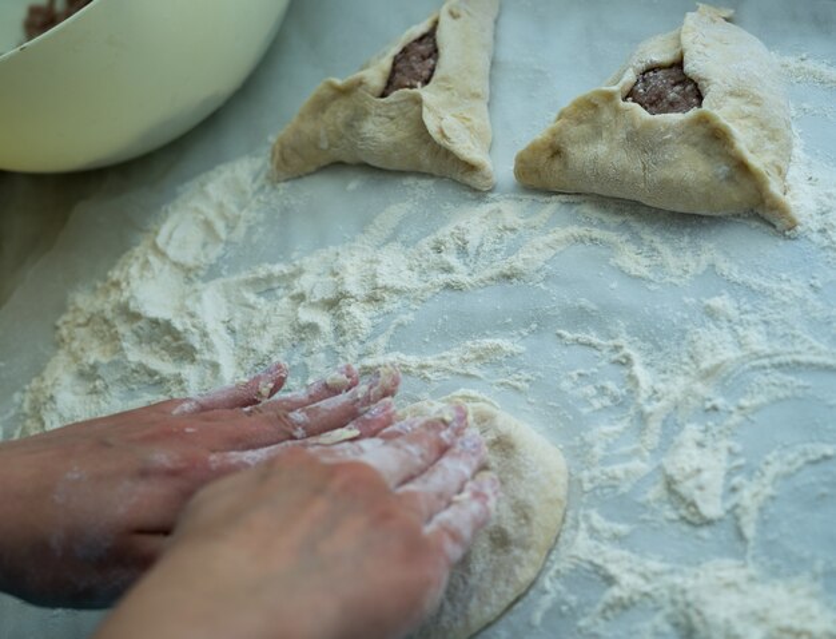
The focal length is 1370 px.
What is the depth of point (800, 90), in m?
0.59
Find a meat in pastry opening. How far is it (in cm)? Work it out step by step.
Position in the image: (665, 91)
Edge pixels: (631, 90), (701, 94)
Size in the image = √((701 - 631)² + (94 - 90)²) = 70 px
Actual size ≈ 3.0 cm
Distance from the camera = focal length × actual size / size in the image = 1370 × 3.0 / 70 = 58.7 cm
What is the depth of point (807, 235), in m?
0.55
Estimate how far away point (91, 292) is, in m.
0.66
